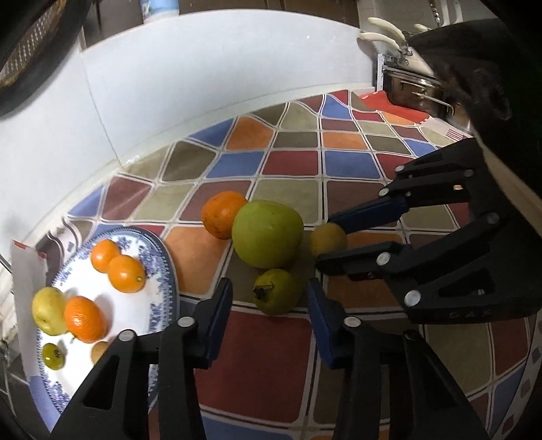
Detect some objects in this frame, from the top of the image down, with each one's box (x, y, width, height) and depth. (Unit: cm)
orange fruit: [201, 191, 47, 48]; 15.9 cm
large green fruit: [232, 200, 72, 69]; 12.8 cm
orange fruit: [90, 239, 31, 34]; 15.3 cm
orange fruit: [107, 255, 39, 38]; 13.5 cm
small green fruit: [254, 269, 49, 46]; 11.5 cm

